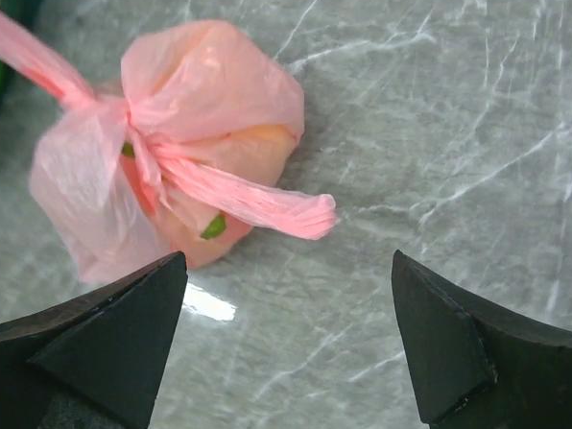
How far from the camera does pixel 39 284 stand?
44.7cm

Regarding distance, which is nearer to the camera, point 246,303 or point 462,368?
point 462,368

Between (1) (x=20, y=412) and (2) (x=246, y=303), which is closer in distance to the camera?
(1) (x=20, y=412)

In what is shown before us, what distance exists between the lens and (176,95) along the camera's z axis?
296mm

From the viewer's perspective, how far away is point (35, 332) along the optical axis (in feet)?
0.241

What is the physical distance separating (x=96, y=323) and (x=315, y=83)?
0.378 m

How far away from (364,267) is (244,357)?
159 mm

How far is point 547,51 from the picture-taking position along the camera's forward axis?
1.245ft

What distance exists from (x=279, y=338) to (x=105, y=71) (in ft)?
1.228

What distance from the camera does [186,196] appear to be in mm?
302

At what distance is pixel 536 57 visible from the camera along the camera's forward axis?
381mm

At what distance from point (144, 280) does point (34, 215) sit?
0.430 metres

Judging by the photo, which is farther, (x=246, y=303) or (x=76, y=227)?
(x=246, y=303)

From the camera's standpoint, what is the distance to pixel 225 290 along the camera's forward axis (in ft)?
1.347

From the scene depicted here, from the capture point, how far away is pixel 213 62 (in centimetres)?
30.5

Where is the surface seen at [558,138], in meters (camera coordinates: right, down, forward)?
(0.277, -0.077, 0.370)

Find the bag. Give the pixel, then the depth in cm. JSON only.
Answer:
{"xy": [192, 92], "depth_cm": 29.7}

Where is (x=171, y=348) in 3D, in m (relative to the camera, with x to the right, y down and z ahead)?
(-0.125, 0.146, 0.414)
